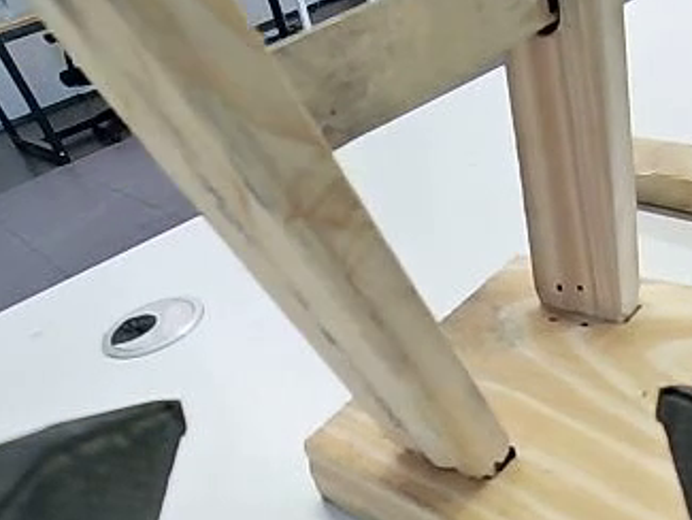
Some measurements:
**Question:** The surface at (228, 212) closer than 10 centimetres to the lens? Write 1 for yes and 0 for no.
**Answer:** 0

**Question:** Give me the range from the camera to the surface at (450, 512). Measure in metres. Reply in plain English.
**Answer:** Looking through the camera, the surface at (450, 512) is about 0.175 metres away.

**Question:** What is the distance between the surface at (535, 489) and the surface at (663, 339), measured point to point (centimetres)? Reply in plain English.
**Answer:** The distance of the surface at (535, 489) from the surface at (663, 339) is about 8.0 centimetres.

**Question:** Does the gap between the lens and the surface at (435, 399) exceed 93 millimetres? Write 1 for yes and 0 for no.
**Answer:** 1

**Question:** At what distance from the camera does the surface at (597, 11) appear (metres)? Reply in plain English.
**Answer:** The distance between the lens and the surface at (597, 11) is 0.192 metres.

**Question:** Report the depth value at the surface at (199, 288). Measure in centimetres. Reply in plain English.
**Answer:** The surface at (199, 288) is at a depth of 40.4 centimetres.

